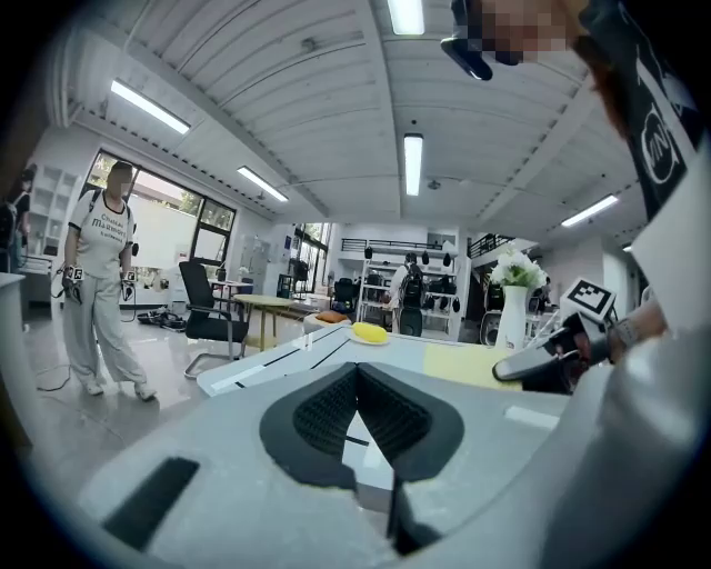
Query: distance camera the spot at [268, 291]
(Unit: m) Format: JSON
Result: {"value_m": 4.47}
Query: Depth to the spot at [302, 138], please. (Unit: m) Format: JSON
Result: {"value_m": 1.85}
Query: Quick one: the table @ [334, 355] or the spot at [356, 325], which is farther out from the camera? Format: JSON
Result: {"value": "spot at [356, 325]"}
